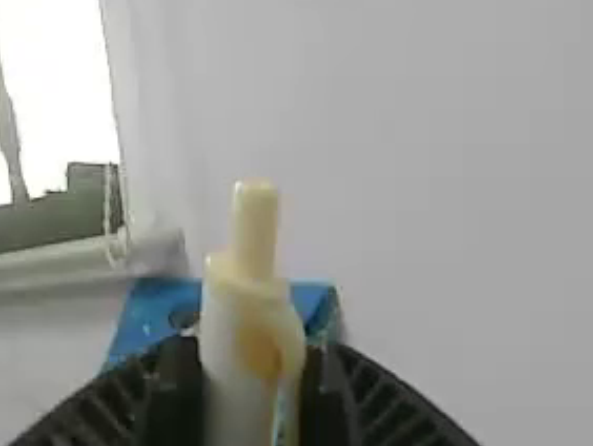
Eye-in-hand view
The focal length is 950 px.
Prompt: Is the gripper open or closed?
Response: It looks closed around an object.

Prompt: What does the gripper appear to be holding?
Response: A cream-coloured object with a narrow tip

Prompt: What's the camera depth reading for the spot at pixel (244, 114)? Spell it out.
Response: twenty-five inches

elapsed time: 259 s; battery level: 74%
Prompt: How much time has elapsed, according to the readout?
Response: 259 s

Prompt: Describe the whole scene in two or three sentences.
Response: A pale, cream-coloured object with a narrow upright tip stands in the centre, between dark ribbed gripper fingers. Behind it are a blue object and a plain, pale wall-like surface. A bright window is at the upper left.

